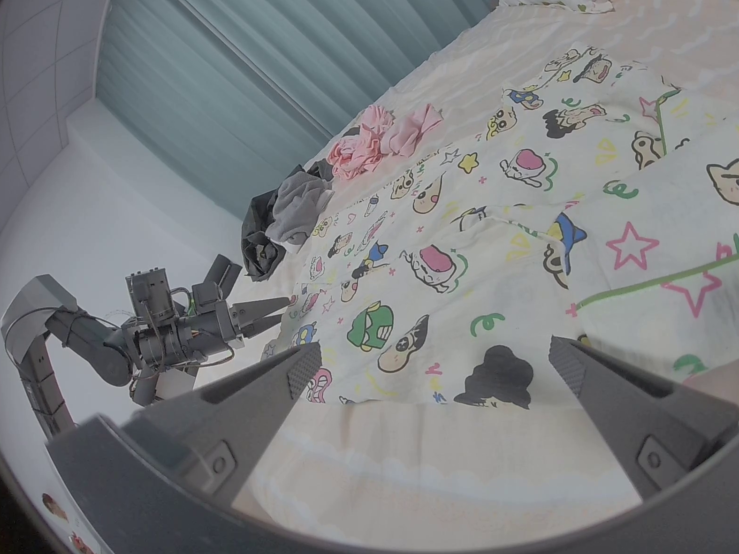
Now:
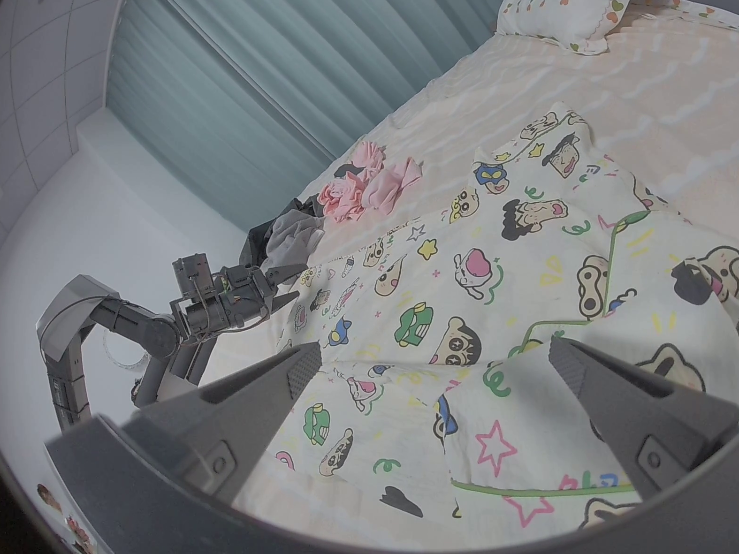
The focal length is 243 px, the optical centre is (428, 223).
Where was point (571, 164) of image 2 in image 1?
[604, 71]
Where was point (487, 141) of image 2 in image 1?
[510, 80]
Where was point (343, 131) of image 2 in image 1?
[340, 108]
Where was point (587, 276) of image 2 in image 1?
[642, 144]
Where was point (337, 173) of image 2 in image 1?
[345, 135]
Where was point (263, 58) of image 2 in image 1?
[260, 37]
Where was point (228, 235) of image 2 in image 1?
[220, 220]
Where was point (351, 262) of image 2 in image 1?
[375, 200]
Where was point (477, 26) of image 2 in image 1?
[477, 3]
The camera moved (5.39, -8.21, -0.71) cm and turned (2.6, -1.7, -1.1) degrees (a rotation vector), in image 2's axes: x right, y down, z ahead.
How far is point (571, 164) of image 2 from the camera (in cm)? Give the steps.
Same point in image 1: (604, 71)
Lens distortion: too large to triangulate
Depth by eye ≈ 18.2 cm
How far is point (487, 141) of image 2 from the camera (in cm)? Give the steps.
Same point in image 1: (510, 80)
Lens distortion: too large to triangulate
Depth by eye ≈ 35.1 cm
